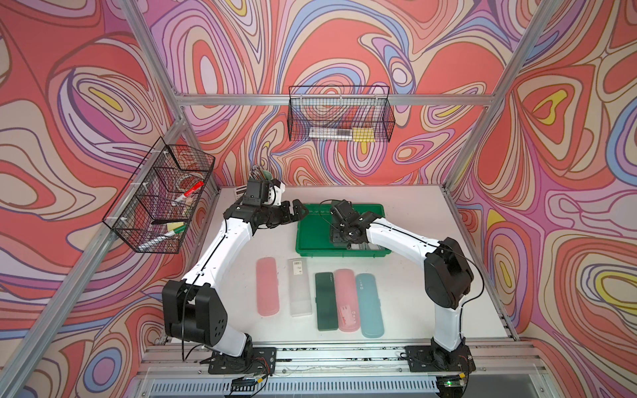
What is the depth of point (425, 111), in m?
0.984
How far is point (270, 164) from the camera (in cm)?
117.1
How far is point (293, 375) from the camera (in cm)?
72.9
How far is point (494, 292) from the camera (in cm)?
93.8
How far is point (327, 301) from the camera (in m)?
0.851
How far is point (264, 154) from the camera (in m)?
1.127
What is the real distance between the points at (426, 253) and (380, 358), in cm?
45.1
